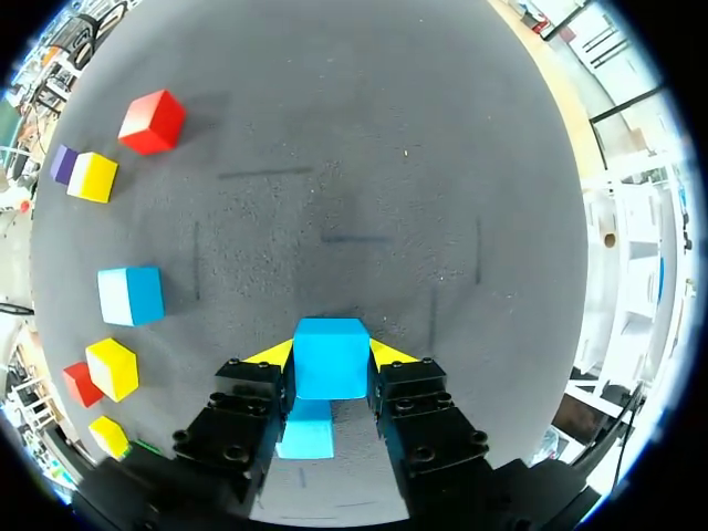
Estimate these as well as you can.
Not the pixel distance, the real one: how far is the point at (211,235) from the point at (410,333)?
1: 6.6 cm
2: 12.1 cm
2

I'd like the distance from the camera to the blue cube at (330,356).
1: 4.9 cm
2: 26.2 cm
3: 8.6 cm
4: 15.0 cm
3

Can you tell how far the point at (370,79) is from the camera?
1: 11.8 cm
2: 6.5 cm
1

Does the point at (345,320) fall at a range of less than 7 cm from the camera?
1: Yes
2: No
2

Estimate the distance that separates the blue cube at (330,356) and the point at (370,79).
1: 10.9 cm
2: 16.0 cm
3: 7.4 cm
2

